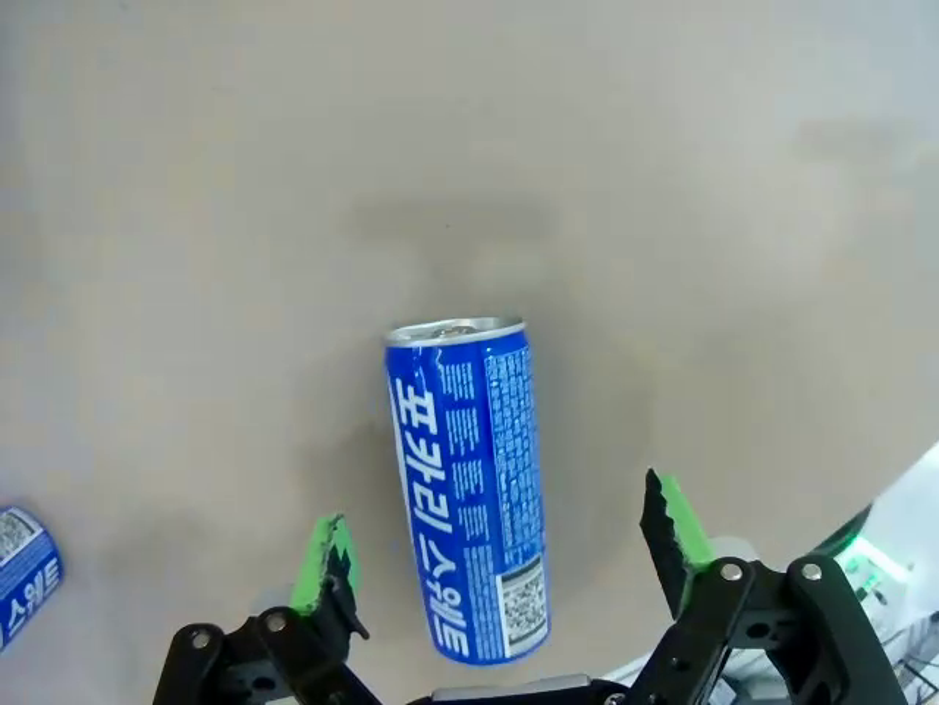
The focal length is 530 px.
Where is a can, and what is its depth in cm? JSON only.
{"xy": [461, 385], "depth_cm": 16.9}
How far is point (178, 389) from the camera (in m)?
0.205
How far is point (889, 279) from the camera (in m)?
0.247
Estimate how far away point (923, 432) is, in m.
0.270
